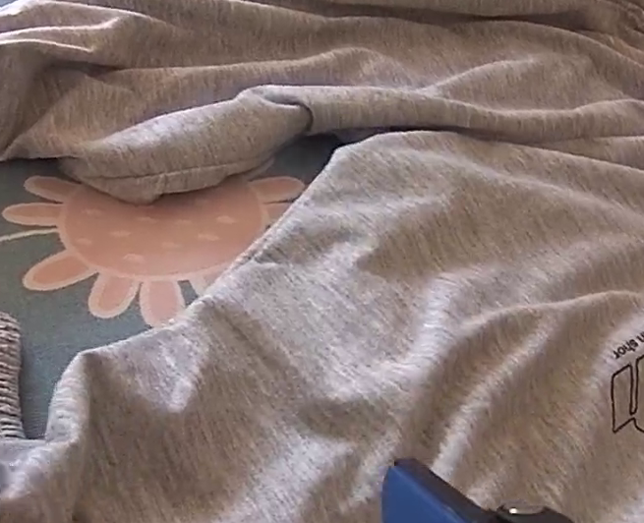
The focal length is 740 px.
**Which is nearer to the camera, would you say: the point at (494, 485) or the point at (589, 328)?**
The point at (494, 485).

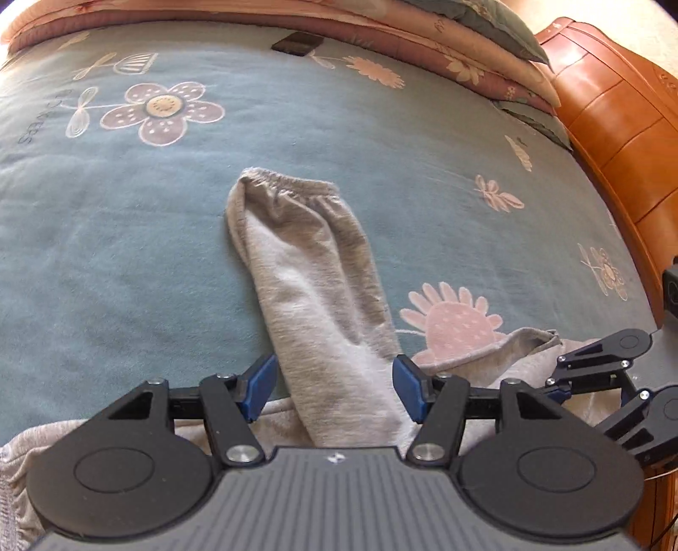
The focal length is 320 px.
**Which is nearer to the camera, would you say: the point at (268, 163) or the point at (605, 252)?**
The point at (268, 163).

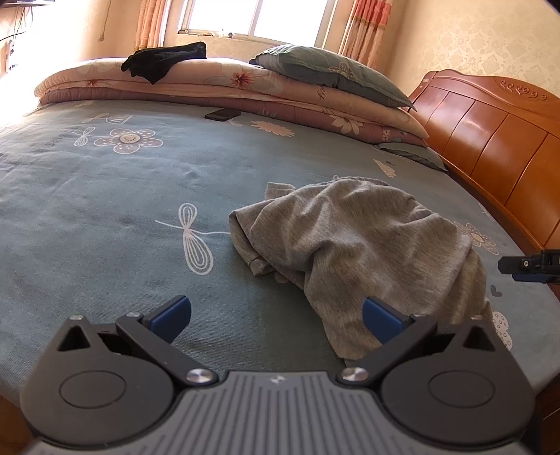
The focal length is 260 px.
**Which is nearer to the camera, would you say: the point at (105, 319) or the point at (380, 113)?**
The point at (105, 319).

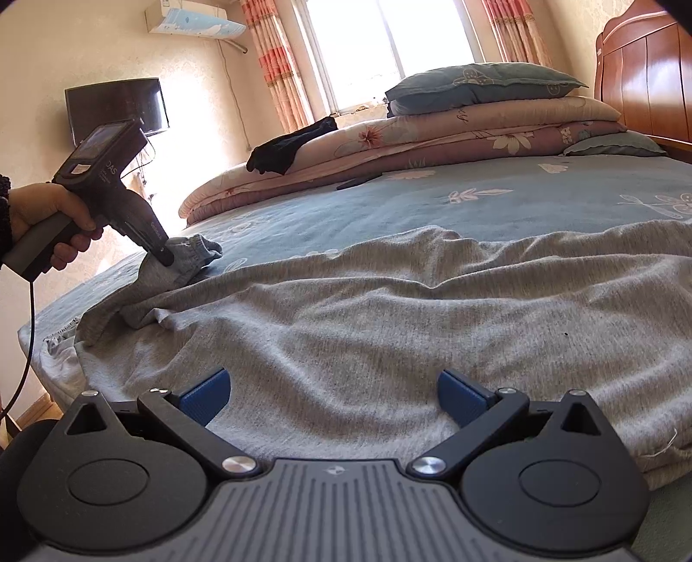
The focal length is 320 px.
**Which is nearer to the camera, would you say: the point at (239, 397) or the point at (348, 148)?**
The point at (239, 397).

